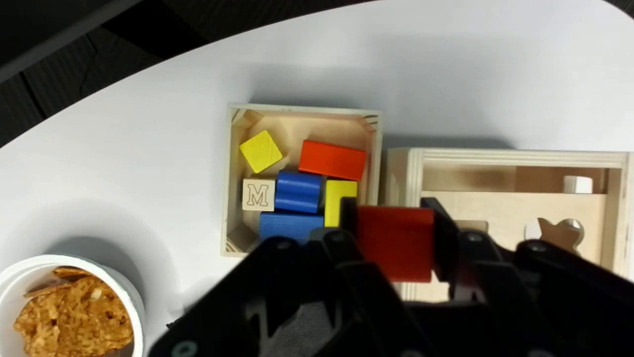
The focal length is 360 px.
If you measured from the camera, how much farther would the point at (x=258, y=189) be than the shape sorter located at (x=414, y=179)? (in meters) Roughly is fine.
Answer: 0.12
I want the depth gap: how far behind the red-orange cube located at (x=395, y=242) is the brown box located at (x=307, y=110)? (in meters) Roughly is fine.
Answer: 0.16
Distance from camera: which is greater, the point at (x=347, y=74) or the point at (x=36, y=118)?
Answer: point at (x=36, y=118)
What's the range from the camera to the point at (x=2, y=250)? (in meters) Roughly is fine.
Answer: 0.38
